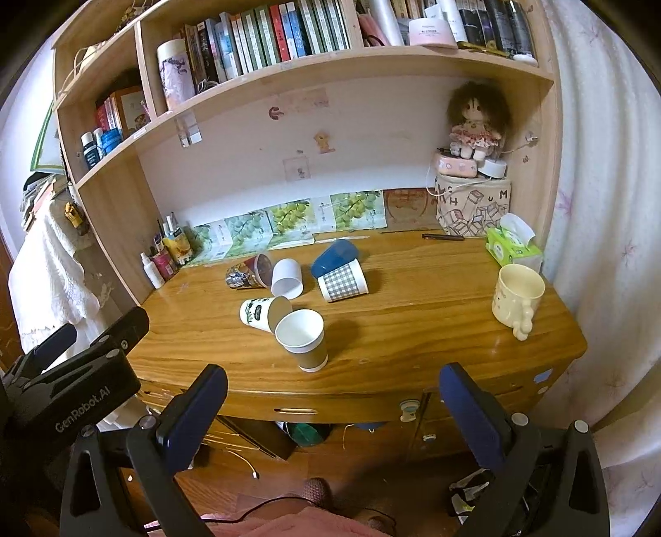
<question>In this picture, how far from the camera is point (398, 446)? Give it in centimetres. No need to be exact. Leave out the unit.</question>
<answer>86</answer>
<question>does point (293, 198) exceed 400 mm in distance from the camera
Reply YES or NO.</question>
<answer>YES</answer>
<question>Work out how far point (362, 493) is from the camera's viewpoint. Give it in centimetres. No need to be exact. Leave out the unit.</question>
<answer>74</answer>
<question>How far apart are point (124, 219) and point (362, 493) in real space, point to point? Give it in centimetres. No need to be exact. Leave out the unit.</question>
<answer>127</answer>
